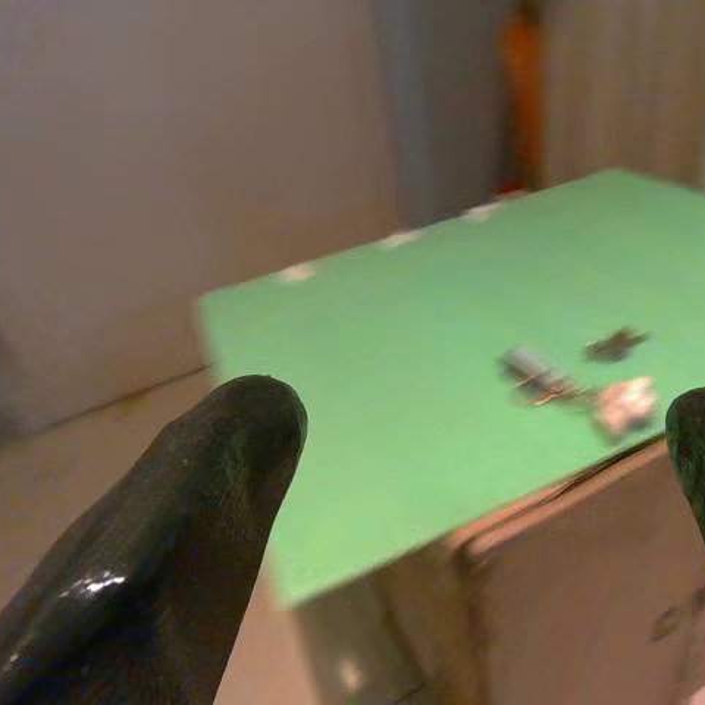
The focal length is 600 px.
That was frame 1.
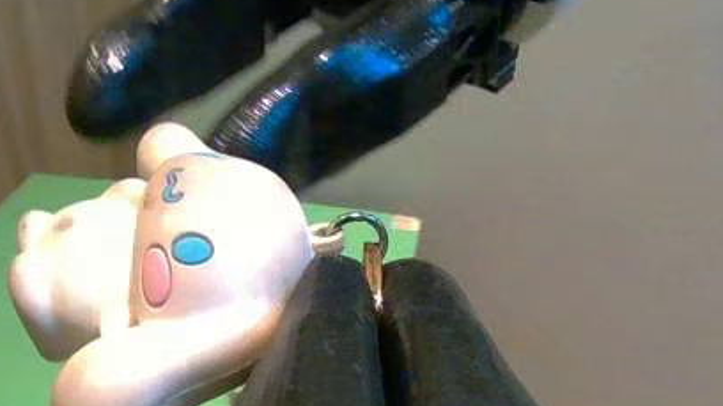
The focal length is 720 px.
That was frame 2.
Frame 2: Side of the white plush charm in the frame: left.
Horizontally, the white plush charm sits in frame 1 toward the right.
